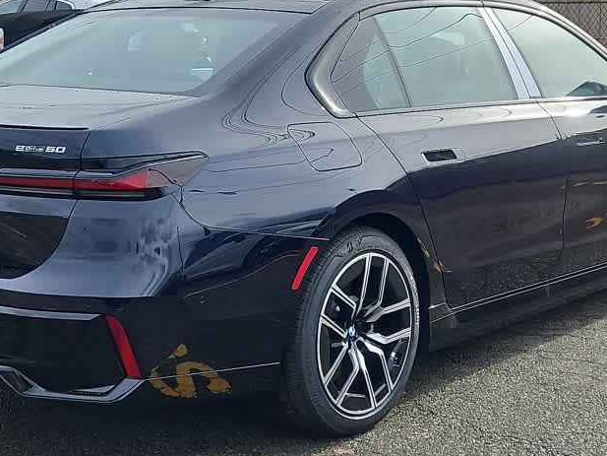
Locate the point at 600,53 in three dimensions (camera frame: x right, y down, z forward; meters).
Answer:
(1.41, -0.83, 5.41)

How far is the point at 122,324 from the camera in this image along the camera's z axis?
3170mm

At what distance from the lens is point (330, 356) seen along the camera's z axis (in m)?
3.74

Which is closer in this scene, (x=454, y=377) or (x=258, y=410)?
(x=258, y=410)

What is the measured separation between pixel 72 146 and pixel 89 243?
0.92 feet

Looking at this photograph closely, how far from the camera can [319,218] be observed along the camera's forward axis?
357 cm

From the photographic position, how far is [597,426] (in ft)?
13.0

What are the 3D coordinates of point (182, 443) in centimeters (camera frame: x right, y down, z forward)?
(-41, 72, 381)

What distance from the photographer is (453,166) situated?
13.7 ft

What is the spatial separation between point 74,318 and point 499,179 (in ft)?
6.19

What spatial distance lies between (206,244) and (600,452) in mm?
1493

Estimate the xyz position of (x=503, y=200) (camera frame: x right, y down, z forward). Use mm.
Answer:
(766, -106, 4373)

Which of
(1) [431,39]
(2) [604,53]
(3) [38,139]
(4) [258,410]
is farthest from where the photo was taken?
(2) [604,53]

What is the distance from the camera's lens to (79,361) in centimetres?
320

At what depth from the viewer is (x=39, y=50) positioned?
4.46 metres

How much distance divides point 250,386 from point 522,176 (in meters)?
1.57

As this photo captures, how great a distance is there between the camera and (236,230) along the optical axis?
336 cm

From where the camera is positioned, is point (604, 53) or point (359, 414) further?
point (604, 53)

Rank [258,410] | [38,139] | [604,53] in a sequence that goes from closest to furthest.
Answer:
[38,139]
[258,410]
[604,53]

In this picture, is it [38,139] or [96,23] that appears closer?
[38,139]

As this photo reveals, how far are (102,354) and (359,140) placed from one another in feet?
3.94

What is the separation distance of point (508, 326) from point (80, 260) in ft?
8.77

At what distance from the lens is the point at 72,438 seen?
386 cm
